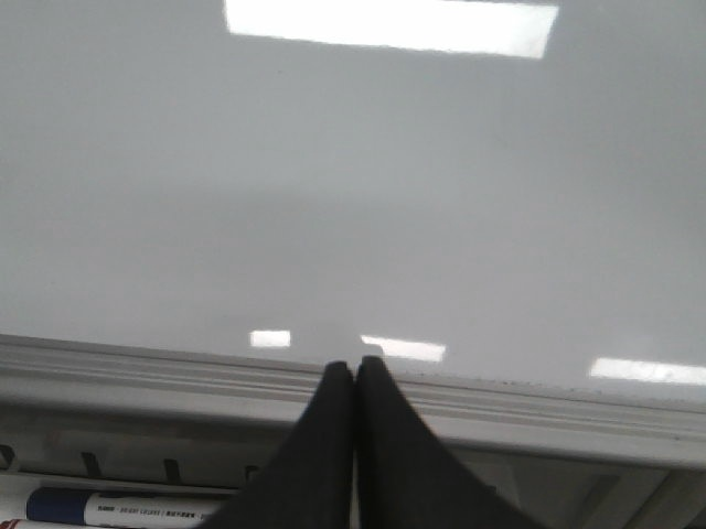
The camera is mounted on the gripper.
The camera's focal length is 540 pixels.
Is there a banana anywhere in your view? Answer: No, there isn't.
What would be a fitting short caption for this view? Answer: Gripper facing a glossy whiteboard-like panel
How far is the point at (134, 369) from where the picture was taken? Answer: About 16.8 centimeters.
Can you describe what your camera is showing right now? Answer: A glossy pale grey panel with bright light reflections fills most of the view, with a ridged edge below it, a dark gripper at the bottom centre and a dark-capped marker at the lower left.
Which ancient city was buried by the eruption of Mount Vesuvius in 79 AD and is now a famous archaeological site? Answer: Pompeii was buried by that eruption.
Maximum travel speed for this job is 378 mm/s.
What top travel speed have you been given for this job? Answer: 378 mm/s
